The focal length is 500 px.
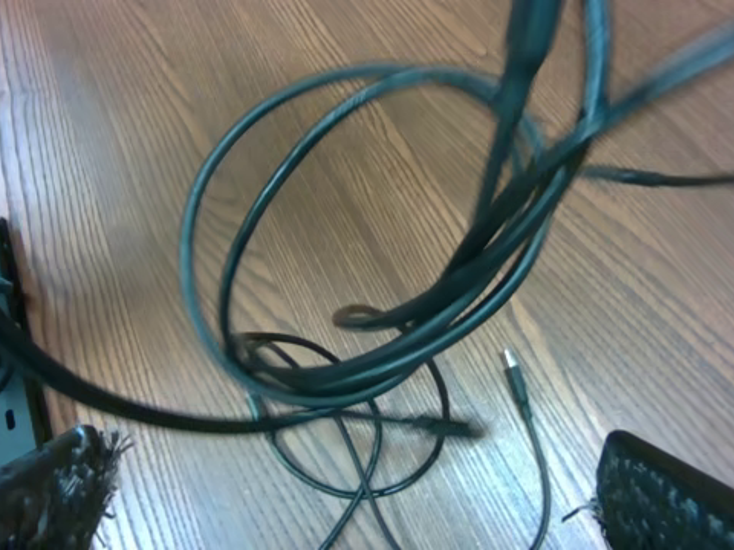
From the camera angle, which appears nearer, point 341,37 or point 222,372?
point 222,372

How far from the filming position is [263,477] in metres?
0.35

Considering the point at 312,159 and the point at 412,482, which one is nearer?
the point at 412,482

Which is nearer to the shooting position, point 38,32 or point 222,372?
point 222,372

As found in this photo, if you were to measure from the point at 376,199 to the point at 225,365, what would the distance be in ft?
0.61

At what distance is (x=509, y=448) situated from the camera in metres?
0.35

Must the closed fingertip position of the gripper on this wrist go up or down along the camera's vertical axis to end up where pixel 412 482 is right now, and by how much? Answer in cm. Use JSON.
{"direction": "down", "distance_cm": 10.9}

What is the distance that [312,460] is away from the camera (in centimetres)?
35.5

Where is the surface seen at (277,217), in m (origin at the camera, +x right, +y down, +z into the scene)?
(-0.079, -0.050, 0.436)

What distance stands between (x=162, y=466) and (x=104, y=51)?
0.45 meters

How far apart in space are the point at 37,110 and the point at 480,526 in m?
0.58

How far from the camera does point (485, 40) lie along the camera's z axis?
49.4 centimetres

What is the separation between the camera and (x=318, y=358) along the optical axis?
15.10 inches

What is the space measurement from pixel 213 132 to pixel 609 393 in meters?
0.41

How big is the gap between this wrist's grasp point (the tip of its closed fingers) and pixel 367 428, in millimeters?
277

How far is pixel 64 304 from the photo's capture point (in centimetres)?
42.3

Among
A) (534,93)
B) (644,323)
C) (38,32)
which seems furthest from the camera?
(38,32)

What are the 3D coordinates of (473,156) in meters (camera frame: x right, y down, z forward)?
(0.094, -0.105, 0.442)

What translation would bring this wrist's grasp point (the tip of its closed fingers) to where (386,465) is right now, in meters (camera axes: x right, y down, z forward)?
(0.015, 0.100, 0.255)

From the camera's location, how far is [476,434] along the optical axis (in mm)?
352

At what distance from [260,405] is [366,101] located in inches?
11.37

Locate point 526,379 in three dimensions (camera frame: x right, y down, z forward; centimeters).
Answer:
(11.6, 7.6, 36.3)

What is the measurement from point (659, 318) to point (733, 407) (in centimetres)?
7.4

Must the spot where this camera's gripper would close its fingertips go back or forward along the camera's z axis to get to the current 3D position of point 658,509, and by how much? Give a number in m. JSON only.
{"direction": "back", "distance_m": 0.018}

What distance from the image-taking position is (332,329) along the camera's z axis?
39.2cm

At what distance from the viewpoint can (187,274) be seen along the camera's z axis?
1.367 feet

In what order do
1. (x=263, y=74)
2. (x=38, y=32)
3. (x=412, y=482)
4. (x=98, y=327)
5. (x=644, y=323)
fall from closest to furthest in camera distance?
(x=412, y=482) < (x=644, y=323) < (x=98, y=327) < (x=263, y=74) < (x=38, y=32)
